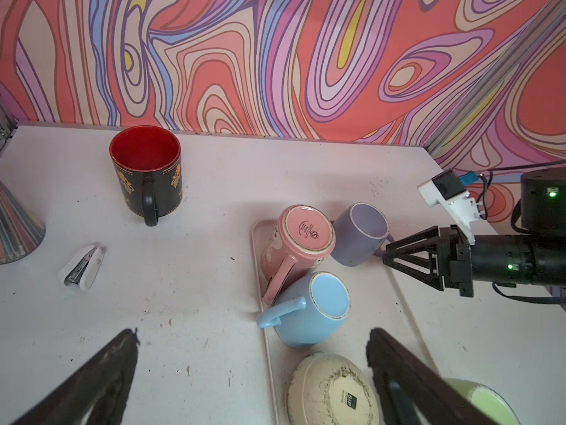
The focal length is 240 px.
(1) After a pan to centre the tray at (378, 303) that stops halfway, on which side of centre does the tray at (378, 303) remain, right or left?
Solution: right
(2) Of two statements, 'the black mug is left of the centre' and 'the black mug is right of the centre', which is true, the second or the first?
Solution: the first
